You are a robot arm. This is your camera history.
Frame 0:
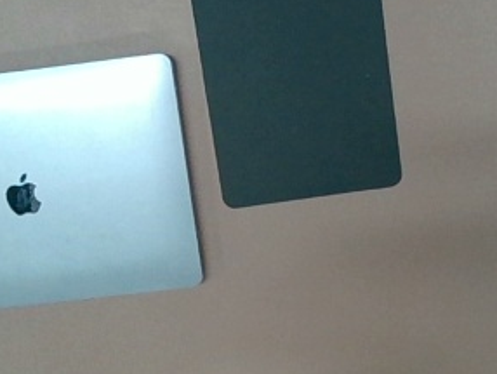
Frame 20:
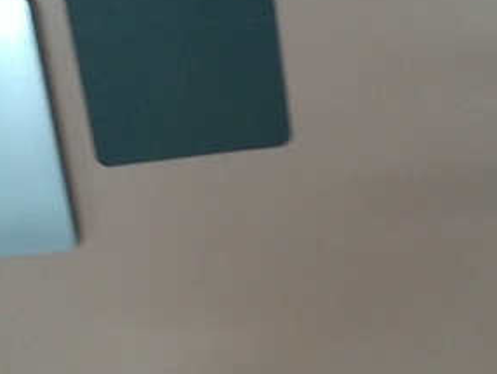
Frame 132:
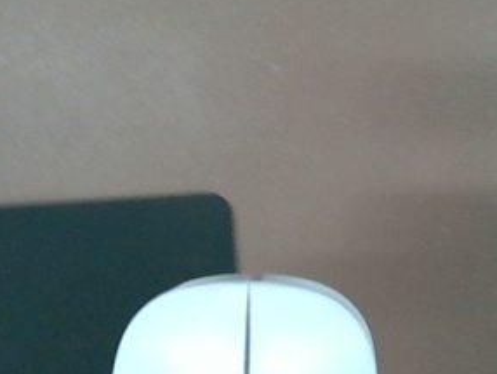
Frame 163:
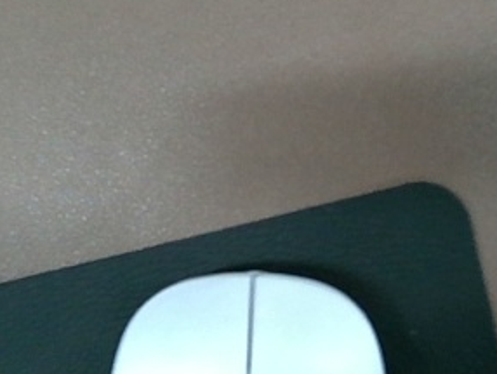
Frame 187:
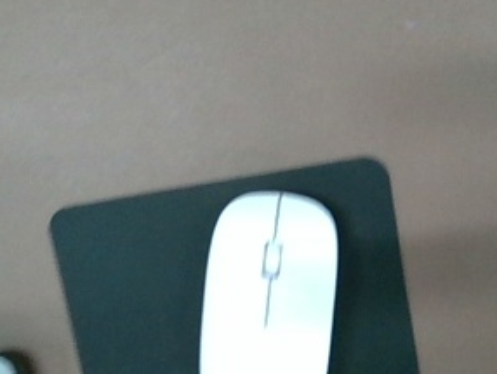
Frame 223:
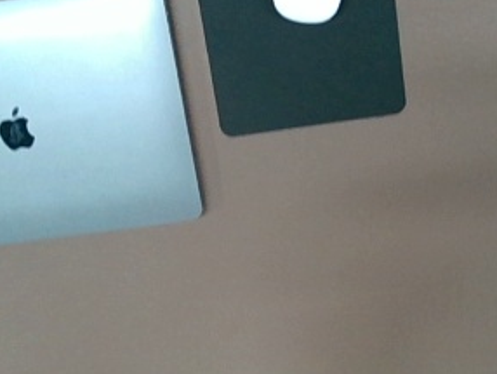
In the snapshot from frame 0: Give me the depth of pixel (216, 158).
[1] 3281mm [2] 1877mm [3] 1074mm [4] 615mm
[4] 615mm
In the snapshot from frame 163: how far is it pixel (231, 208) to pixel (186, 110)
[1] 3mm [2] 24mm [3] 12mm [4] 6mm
[2] 24mm
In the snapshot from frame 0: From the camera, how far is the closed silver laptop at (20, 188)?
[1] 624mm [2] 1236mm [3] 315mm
[1] 624mm
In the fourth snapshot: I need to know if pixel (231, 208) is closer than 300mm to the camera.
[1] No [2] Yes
[2] Yes
